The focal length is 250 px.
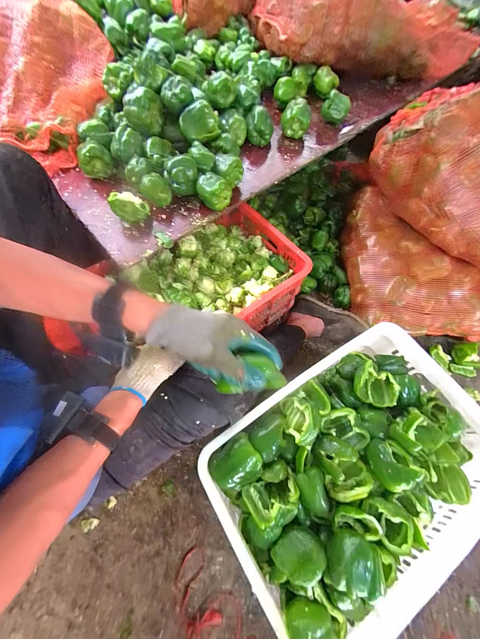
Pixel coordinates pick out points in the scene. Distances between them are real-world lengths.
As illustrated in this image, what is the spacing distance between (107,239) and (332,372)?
23.71 inches

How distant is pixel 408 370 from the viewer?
1.913ft

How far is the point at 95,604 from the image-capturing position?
56.2 cm

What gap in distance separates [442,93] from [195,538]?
1277mm

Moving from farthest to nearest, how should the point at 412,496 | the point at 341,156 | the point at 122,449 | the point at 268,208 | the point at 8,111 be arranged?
the point at 341,156, the point at 268,208, the point at 8,111, the point at 412,496, the point at 122,449

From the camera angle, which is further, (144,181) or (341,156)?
(341,156)

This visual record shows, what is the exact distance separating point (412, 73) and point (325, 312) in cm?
97.2

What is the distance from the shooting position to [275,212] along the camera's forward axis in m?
1.014

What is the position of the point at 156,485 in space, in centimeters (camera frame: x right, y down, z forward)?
(-21.7, 43.6, 66.0)

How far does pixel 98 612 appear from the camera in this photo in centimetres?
55.6

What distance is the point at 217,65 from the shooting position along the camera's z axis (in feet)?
2.794

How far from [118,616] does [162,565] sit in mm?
121

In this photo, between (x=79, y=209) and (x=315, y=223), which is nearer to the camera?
(x=79, y=209)

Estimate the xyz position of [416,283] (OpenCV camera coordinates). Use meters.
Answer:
(0.515, -0.106, 0.737)

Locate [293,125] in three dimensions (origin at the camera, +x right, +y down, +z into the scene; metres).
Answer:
(0.156, -0.564, 0.734)

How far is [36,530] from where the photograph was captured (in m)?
0.279

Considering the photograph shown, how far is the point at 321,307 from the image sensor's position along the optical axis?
819 mm

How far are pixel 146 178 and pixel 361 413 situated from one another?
0.696m

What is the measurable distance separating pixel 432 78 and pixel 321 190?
56.5 cm

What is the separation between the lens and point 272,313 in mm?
766

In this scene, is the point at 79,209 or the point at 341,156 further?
the point at 341,156

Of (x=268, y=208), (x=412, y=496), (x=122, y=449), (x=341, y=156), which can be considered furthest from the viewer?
(x=341, y=156)

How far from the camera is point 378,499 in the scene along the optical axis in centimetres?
43.3
